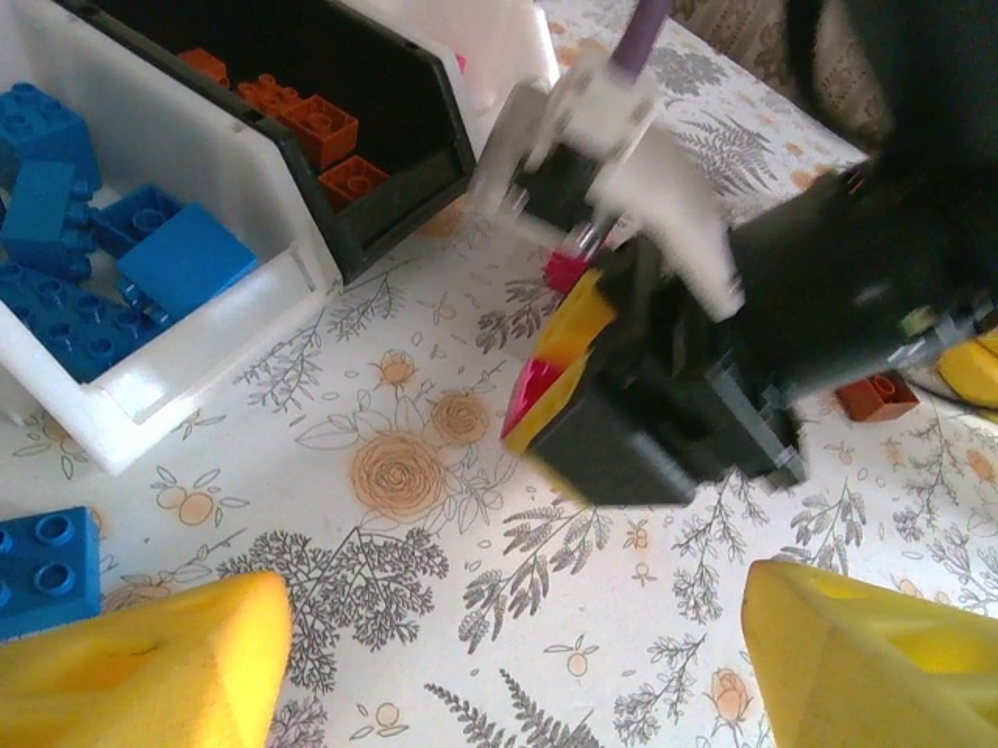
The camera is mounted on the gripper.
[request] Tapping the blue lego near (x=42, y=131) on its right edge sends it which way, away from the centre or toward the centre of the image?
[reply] Away from the centre.
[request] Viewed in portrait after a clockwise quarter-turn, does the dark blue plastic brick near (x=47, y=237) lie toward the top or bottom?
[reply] Top.
